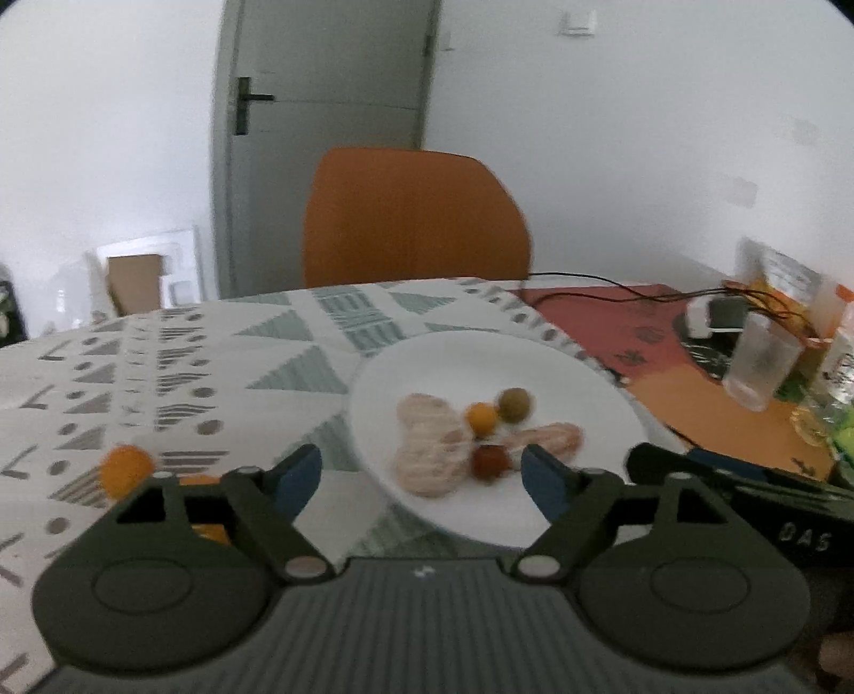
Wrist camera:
[request] Which fits the blank to make this false, closer to or farther from: 'the orange chair seen at 411,219 is ___ the camera than the red fruit seen at 489,463'?
(A) farther from (B) closer to
[reply] B
[request] After a left-right flip of the image, is the green fruit seen at 515,404 to the left or right of the orange fruit seen at 127,470?
(A) right (B) left
[reply] B
[request] Sweeping a sheet leftward across the whole view, which ends up covered last: the orange fruit seen at 127,470 or the green fruit seen at 515,404?
(A) the green fruit (B) the orange fruit
[reply] B
